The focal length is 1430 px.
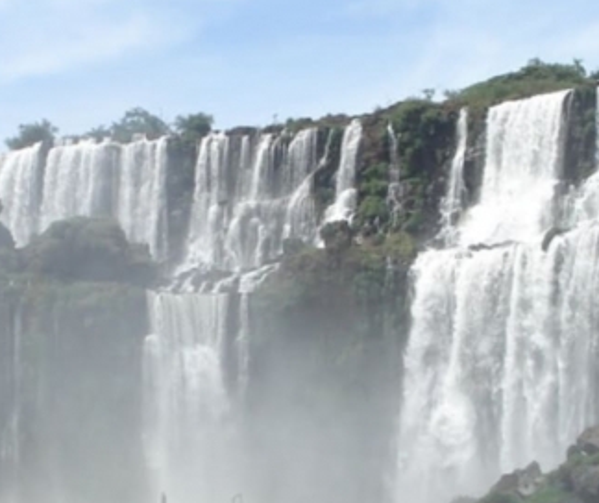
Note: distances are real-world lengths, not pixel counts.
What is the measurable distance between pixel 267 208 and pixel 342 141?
164 inches

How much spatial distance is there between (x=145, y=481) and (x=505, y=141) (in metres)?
19.9

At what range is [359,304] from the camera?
4872 cm

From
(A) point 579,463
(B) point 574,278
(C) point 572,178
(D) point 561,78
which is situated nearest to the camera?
(A) point 579,463

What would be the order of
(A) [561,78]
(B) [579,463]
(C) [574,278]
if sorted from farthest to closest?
1. (A) [561,78]
2. (C) [574,278]
3. (B) [579,463]

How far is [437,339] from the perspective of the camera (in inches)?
1836

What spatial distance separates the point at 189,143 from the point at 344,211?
7.87 metres

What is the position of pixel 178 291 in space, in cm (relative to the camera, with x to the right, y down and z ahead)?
(-439, 144, 5155)

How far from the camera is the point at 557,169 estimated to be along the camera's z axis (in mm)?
55019

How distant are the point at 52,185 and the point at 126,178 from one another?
343cm

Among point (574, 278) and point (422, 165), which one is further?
point (422, 165)

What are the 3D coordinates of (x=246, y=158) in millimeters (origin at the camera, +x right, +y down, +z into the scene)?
(-2234, -3933, 60467)

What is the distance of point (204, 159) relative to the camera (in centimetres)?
6048

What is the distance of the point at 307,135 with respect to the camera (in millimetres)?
59226

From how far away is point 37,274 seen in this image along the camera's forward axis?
5209 centimetres

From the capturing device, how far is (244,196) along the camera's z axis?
60.0m

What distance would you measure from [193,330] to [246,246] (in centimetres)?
1079

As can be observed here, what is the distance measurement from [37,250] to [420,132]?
641 inches

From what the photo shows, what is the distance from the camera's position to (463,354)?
151ft

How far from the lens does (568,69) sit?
77.9m

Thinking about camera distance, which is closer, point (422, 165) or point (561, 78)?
point (422, 165)

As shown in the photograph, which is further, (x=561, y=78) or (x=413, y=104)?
(x=561, y=78)

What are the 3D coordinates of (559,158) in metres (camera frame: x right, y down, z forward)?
(9.82, -3.51, 55.05)
